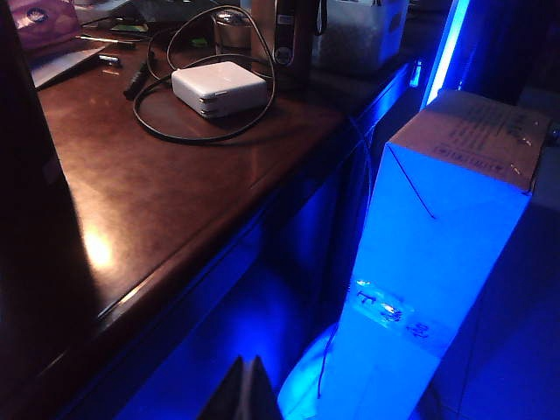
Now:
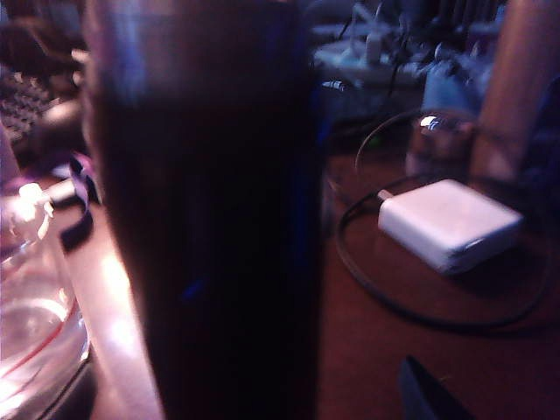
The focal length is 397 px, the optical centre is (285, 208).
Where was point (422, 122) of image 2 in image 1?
[218, 18]
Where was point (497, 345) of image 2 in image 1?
[215, 149]
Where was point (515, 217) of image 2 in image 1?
[260, 80]
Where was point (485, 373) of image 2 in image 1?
[198, 160]
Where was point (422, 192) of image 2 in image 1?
[205, 67]
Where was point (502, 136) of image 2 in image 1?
[261, 24]
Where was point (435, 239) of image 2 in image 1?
[196, 91]
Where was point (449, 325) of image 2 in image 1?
[189, 140]
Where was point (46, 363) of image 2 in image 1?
out of view
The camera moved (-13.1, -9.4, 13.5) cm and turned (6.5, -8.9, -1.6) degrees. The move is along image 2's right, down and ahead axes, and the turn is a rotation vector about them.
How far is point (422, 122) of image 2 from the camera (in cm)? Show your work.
Match in image 1: (218, 18)
Lens distortion: small
Corrected for the turn = (218, 18) rotated by (-6.5, 8.9, 1.6) degrees = (286, 72)
Parallax in x = 286 − 422 = -136 px
Pixels from centre = 286 − 285 = 1 px
Depth = (focal length × move right − pixels from centre × move ahead) ÷ parallax = (397 × (-13.1) − 1 × 13.5) ÷ (-136) = (-5200.7 − 13.5) ÷ (-136) = -5214.2 ÷ (-136) = 38.3 cm
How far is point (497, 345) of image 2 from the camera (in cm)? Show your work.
Match in image 1: (215, 149)
Lens distortion: small
Corrected for the turn = (215, 149) rotated by (-6.5, 8.9, 1.6) degrees = (279, 194)
Parallax in x = 279 − 497 = -218 px
Pixels from centre = 279 − 285 = -6 px
Depth = (focal length × move right − pixels from centre × move ahead) ÷ parallax = (397 × (-13.1) − (-6) × 13.5) ÷ (-218) = (-5200.7 − (-81)) ÷ (-218) = -5119.7 ÷ (-218) = 23.5 cm
